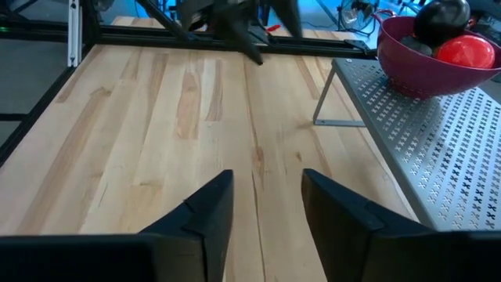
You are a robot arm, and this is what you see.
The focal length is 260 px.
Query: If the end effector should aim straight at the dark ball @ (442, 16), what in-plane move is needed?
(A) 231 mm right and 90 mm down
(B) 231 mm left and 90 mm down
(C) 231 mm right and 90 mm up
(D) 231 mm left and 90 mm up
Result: C
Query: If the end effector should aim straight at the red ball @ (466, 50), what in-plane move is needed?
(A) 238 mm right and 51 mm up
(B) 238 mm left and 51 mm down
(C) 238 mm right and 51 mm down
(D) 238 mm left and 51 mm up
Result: A
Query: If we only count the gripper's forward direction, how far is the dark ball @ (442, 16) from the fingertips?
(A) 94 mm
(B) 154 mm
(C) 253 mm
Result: C
